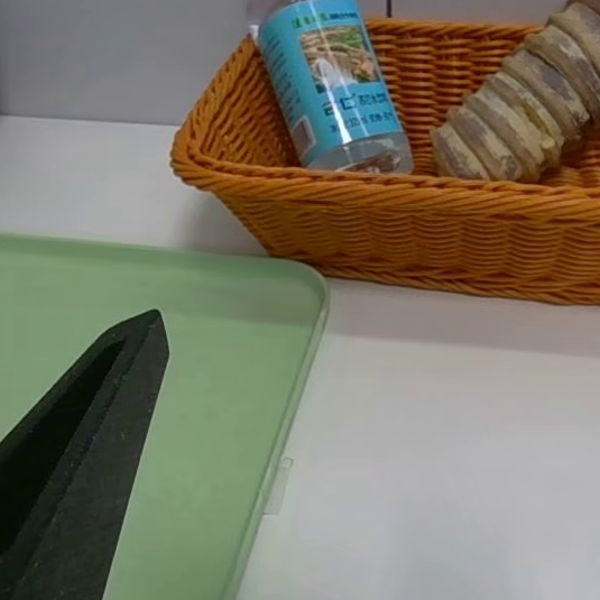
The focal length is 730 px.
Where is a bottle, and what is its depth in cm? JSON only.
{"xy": [305, 19], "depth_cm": 40.2}
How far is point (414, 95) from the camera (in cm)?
48.2
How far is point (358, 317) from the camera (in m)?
0.408
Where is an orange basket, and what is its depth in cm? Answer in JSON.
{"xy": [583, 238], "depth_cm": 34.9}
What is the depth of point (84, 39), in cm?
52.1
